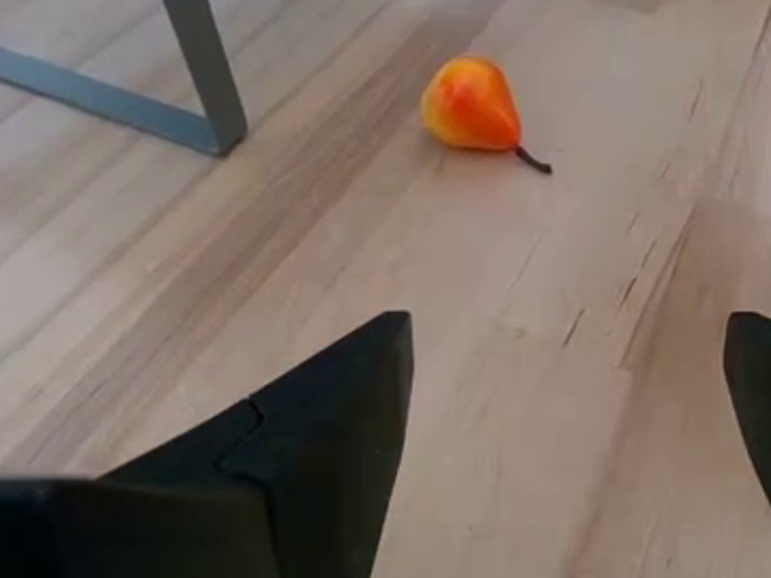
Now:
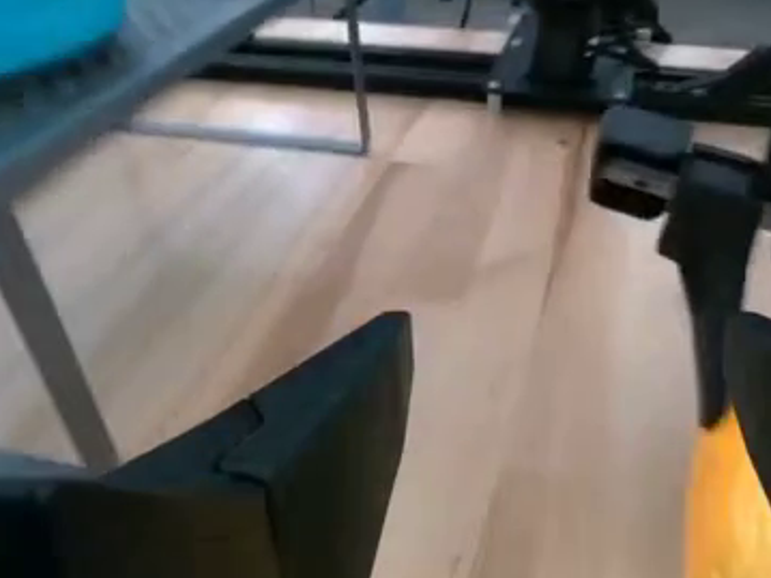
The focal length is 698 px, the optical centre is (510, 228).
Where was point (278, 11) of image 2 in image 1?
out of view
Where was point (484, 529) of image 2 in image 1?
[669, 256]
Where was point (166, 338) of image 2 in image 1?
[306, 6]
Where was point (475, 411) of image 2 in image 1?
[668, 128]
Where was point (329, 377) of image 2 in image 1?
on the gripper
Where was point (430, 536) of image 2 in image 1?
[600, 251]
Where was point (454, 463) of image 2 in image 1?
[636, 178]
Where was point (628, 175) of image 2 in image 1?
moved
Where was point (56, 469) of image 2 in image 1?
[179, 115]
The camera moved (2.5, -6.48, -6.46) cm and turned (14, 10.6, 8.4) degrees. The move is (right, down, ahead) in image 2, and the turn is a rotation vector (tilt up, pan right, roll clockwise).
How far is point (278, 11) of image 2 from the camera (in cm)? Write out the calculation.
Same point in image 1: out of view, so can't triangulate
Depth ≈ 37.7 cm
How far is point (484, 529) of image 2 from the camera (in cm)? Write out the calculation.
Same point in image 1: (669, 256)
Lens distortion: small
Without the rotation = (669, 256) rotated by (-14, -10.6, -8.4) degrees = (555, 414)
Shift in y = 414 - 529 = -115 px
Pixels from centre = 414 - 228 = 186 px
Depth = (focal length × move down - pixels from centre × move ahead) / shift = (698 × (-6.48) - 186 × (-6.46)) / (-115) = (-4523.04 - (-1201.56)) / (-115) = -3321.48 / (-115) = 28.9 cm
